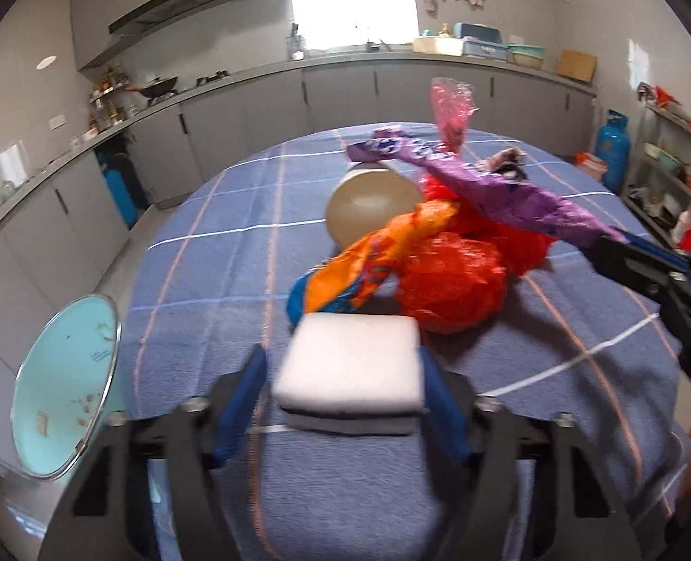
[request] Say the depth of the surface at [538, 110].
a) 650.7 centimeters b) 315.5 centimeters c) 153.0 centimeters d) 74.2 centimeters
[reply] c
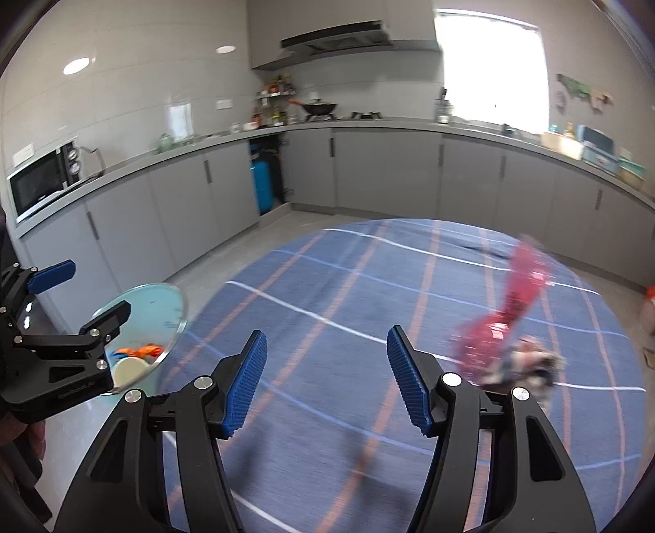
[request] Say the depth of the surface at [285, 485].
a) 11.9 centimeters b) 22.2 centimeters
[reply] a
